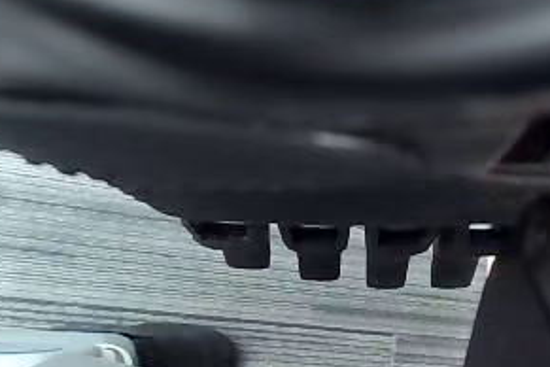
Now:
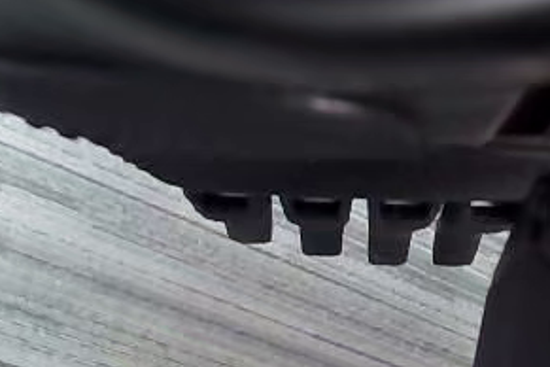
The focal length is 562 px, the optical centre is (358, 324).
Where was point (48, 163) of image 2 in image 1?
hidden
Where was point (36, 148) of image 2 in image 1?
hidden
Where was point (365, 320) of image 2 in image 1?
hidden
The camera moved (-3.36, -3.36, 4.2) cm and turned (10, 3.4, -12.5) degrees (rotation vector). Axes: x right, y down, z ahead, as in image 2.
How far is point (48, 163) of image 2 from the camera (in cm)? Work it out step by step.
Same point in image 1: hidden, so can't triangulate
Depth by eye ~ 49.8 cm
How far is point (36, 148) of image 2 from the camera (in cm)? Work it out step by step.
Same point in image 1: hidden, so can't triangulate
Depth by eye ~ 49.6 cm
